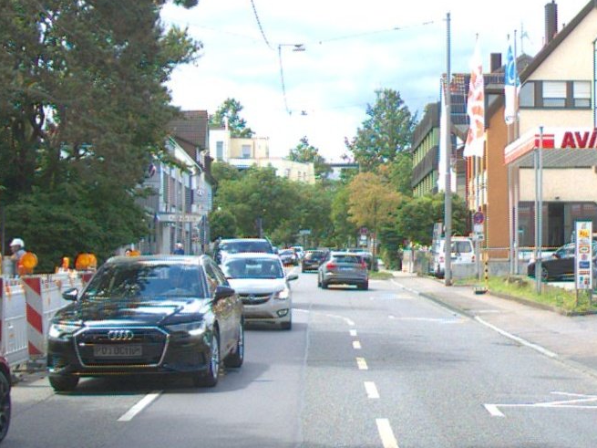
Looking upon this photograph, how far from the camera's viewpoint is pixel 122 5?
2782cm

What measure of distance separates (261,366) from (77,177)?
34791 mm

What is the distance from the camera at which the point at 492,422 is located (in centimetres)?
1338

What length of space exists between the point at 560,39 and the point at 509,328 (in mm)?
45092

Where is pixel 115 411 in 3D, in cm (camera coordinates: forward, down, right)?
(1436, 171, -174)

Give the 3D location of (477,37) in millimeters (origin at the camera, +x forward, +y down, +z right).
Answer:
(62199, -7541, 7564)

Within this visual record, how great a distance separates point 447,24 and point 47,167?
17.6 metres

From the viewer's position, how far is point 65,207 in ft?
172

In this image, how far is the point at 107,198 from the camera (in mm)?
54283

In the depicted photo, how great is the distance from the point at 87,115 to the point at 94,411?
30344mm

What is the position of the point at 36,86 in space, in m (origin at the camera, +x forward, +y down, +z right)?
(52.00, -4.51, -8.90)

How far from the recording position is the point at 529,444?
38.4 feet

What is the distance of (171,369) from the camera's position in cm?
1689

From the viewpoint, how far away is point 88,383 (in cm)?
1755

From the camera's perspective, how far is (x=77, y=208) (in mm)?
52657

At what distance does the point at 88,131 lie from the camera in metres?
46.3
